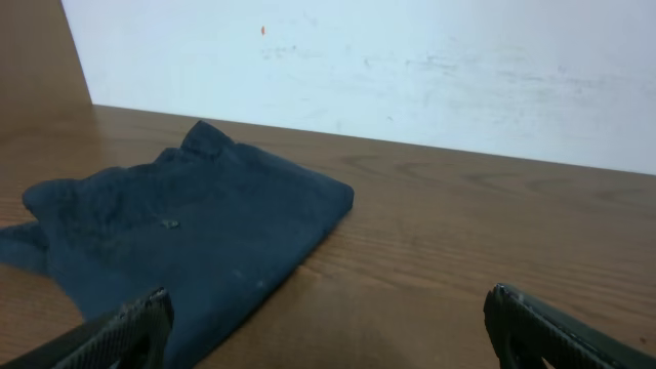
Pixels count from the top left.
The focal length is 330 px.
Operator: Along the viewing direction, how far away is the surface at (249,346) (cm)?
Robot: I'd say 25.8 centimeters.
Operator: Of the two, the white wall near (410,72) and the surface at (73,270), which one is farther back?
Robot: Probably the white wall near (410,72).
Operator: How far does the camera sit from the surface at (308,77) (cm)?
Robot: Approximately 58.3 centimeters.
Operator: In this image, is the surface at (554,191) over 20 centimeters away from the camera? (Y/N)
Robot: Y
Operator: Looking at this photo, what's the depth of the surface at (390,162) (cm)?
Robot: It's about 54.5 centimeters away.
Operator: What's the camera depth reading for the surface at (571,150) (cm)?
Robot: 58.4 centimeters.
Operator: Give the depth of the surface at (88,242) relative to the camera. Measure in cm.
Robot: Maybe 25.4 centimeters.
